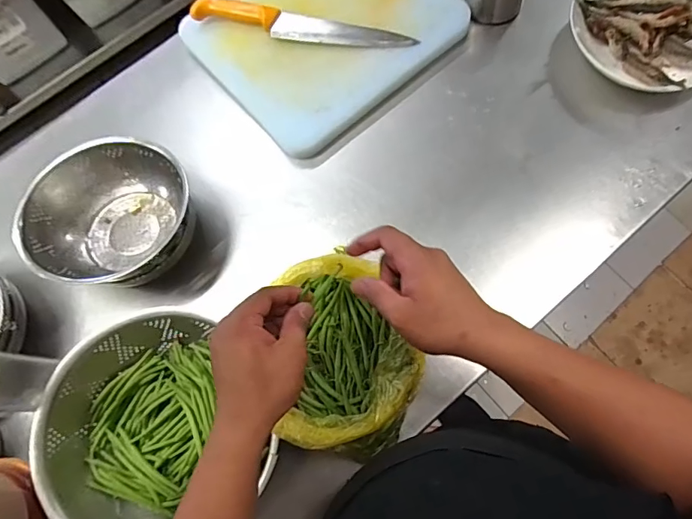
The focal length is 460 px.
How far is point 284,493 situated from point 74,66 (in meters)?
1.936

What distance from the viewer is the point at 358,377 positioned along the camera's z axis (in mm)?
537

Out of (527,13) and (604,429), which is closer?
(604,429)

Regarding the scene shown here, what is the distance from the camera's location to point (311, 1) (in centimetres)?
84.3

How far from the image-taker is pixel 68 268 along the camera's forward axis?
0.733 meters

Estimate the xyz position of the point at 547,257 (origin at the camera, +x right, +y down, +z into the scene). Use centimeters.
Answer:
(30.8, -0.2, 65.9)

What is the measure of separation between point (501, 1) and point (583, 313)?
3.271 feet

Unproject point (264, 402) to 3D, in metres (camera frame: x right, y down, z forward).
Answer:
(-0.067, 0.124, 0.396)

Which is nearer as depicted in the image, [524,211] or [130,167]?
[524,211]

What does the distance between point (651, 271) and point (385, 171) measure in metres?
1.156

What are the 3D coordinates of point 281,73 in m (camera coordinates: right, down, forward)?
(-0.094, -0.296, 0.810)

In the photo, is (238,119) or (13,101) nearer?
(238,119)

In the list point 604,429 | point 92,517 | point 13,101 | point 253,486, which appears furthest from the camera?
point 13,101

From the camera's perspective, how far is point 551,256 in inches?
25.92

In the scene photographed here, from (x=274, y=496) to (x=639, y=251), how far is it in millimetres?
1365

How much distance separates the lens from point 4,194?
0.843 m

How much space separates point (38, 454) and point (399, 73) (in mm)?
730

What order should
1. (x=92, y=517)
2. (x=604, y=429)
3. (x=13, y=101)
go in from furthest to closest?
(x=13, y=101) → (x=92, y=517) → (x=604, y=429)

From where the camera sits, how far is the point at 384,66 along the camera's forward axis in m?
0.776

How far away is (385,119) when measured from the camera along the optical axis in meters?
0.774

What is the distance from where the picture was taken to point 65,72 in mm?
1977

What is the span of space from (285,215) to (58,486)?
1.519ft

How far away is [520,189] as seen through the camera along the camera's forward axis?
0.699 meters
